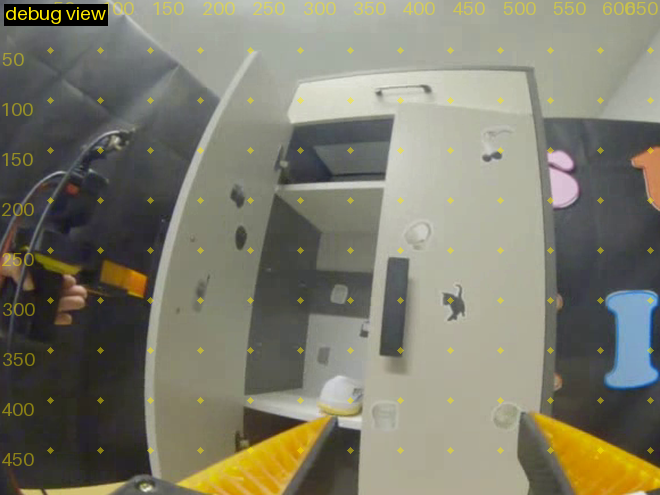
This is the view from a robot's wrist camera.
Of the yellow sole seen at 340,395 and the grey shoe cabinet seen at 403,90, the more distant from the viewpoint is the grey shoe cabinet.
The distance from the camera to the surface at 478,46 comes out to 67 inches.
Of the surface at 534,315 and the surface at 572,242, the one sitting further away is the surface at 572,242.
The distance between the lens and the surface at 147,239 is 37 inches.
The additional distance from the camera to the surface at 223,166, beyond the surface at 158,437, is 6 inches.
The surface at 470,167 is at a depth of 21 inches.
